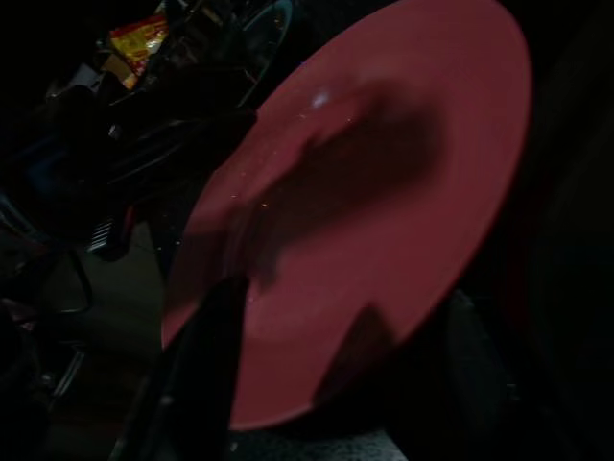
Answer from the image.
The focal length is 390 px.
For my depth test, please say which of the spot at column 228, row 261 and the spot at column 298, row 379 is the farther object.
=> The spot at column 228, row 261.
How distant is the spot at column 496, row 62 from the spot at column 436, row 178?
=> 44 mm.
Any idea how far the spot at column 298, row 379 is from the spot at column 448, row 21?
=> 153 mm.
So how far is the spot at column 401, row 209 from the spot at column 315, row 323?
=> 56 mm.
How far away does the spot at column 496, row 62 sit from the point where this was shot?
=> 132 mm.
Camera distance of the spot at column 448, row 21?
=> 161 mm.
How far away from the viewer does the spot at column 401, row 209 sit?
=> 153 mm.
What's the camera depth reading for the spot at column 436, row 178?
=> 145 mm.
